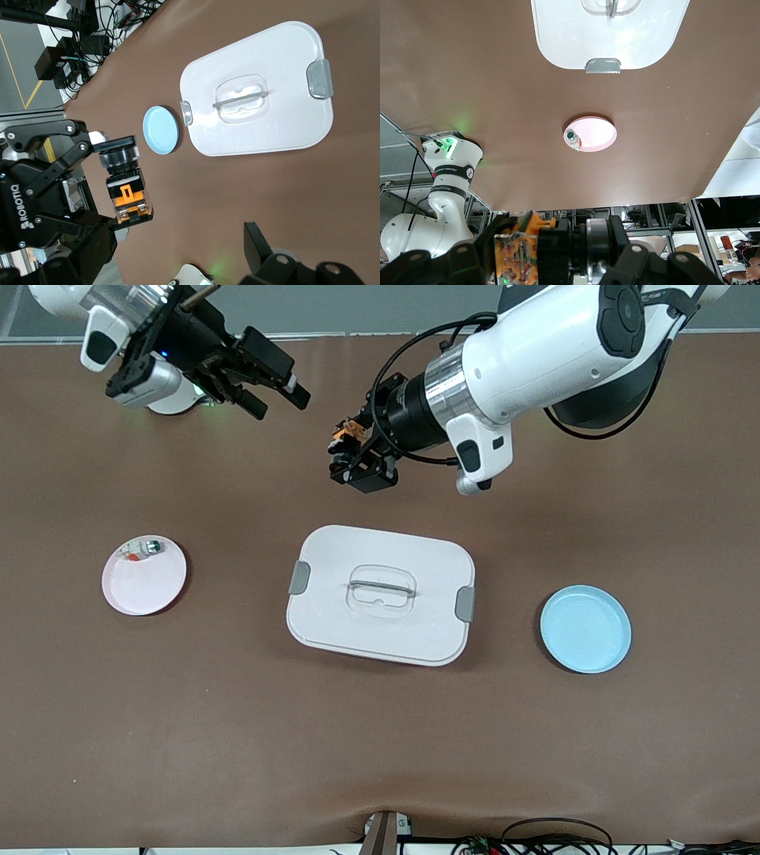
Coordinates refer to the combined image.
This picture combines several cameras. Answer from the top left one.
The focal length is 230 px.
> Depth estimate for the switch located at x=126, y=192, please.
From the viewpoint of this photo, the switch located at x=126, y=192 is 20.3 cm away.
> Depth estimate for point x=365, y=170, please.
From the viewpoint of this photo, point x=365, y=170 is 51.0 cm away.
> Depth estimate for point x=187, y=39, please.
From the viewpoint of this photo, point x=187, y=39 is 73.0 cm away.
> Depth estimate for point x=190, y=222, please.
From the viewpoint of this photo, point x=190, y=222 is 88.9 cm away.
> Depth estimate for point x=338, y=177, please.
From the viewpoint of this photo, point x=338, y=177 is 54.4 cm away.
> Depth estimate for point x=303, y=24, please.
From the viewpoint of this photo, point x=303, y=24 is 40.0 cm away.
